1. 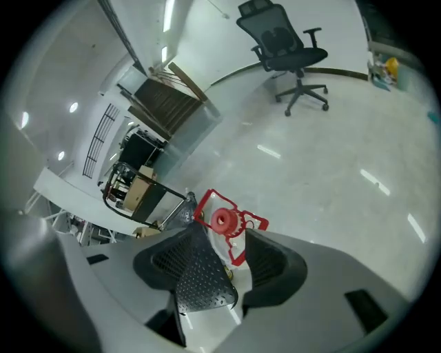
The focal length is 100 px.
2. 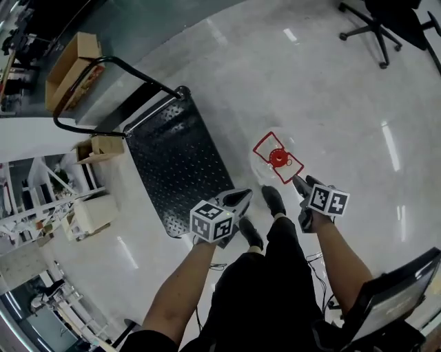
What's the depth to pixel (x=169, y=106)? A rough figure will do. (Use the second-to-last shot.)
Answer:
2.7 metres
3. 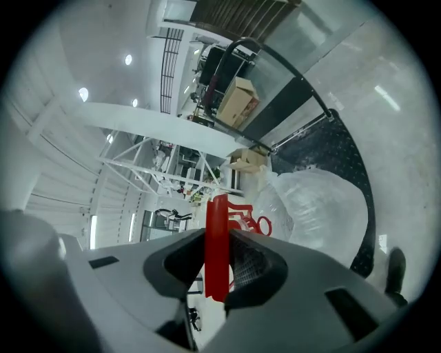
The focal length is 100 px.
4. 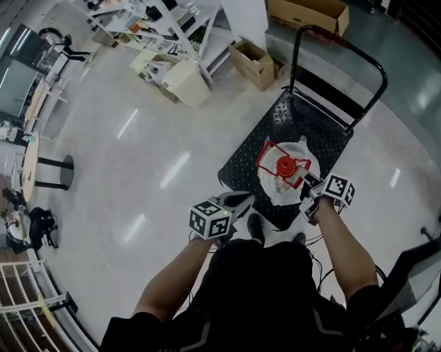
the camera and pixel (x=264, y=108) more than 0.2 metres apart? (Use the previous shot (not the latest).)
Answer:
yes
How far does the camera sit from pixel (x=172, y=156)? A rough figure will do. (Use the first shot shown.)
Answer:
1.6 metres
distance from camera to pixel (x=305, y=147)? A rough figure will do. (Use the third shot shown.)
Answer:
0.5 metres
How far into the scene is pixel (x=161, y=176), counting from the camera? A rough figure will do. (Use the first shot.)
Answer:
1.5 metres
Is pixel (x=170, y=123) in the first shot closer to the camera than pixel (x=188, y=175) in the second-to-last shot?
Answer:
no
